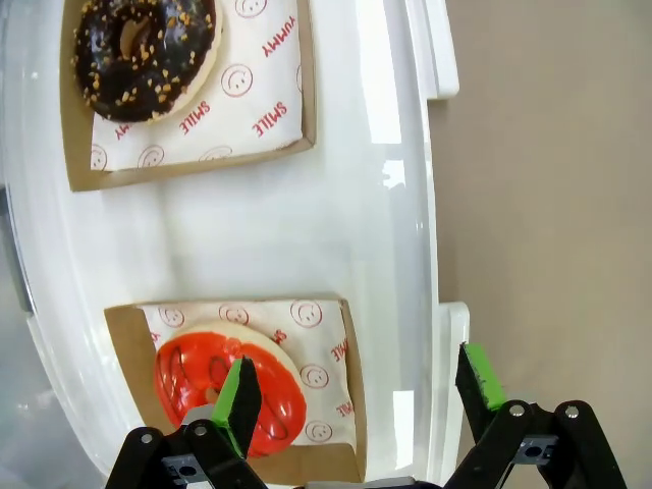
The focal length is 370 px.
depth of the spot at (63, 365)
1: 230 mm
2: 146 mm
1

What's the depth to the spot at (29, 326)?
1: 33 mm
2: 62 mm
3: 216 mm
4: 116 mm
3

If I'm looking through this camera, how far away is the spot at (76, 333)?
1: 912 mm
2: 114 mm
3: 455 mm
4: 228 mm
4

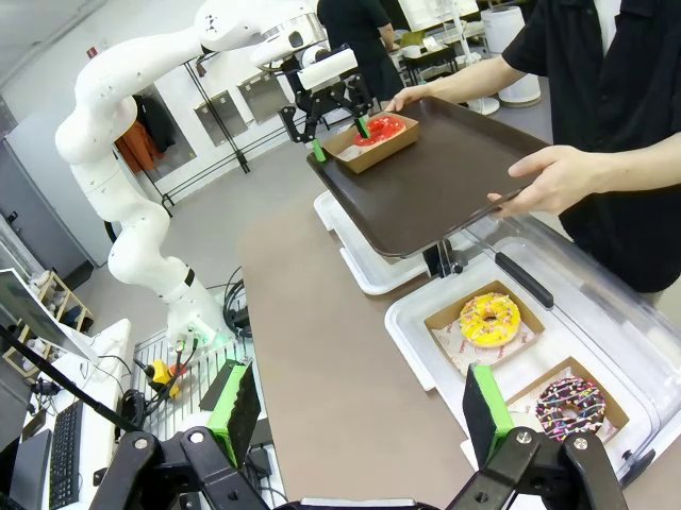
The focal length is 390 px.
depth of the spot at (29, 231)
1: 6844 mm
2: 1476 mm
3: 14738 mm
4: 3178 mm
4

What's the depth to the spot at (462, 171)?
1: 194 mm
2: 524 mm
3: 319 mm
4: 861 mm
2

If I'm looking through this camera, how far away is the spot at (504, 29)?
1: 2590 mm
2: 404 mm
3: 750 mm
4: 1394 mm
1

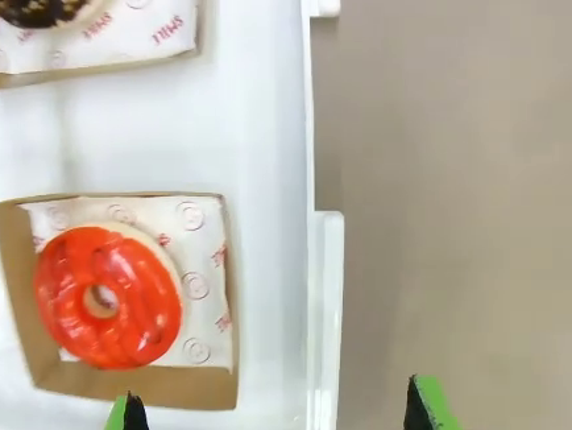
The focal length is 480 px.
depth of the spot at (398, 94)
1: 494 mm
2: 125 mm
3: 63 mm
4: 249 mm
4

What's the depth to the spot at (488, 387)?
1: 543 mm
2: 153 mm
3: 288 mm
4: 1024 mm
3

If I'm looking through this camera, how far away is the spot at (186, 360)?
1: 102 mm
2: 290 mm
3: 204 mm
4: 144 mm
2

